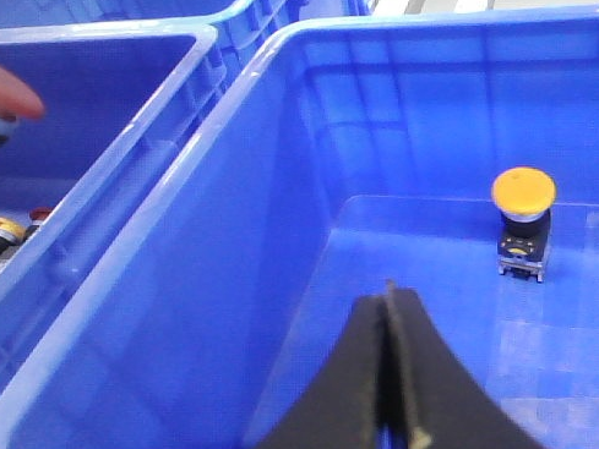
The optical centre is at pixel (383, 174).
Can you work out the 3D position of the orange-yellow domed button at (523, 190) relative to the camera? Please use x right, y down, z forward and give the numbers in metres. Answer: 0.084, 0.009, 0.359
